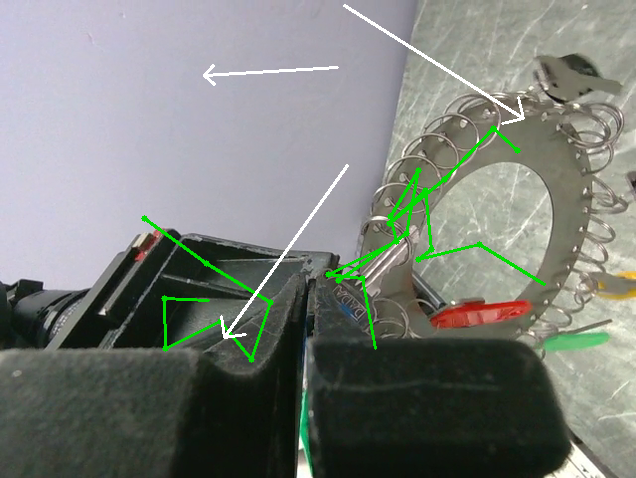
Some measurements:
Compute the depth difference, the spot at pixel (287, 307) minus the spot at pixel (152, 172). -0.499 m.
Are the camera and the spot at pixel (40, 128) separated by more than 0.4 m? Yes.
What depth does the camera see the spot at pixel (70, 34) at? 0.502 m.
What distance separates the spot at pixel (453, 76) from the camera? 0.515 m.
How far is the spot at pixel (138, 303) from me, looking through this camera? 0.168 m.
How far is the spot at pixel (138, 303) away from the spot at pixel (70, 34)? 0.509 m.
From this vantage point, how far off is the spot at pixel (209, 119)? 0.601 m.
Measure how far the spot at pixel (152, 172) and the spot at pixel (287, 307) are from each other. 0.575 m.
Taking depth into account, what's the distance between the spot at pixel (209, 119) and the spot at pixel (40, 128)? 0.226 m.
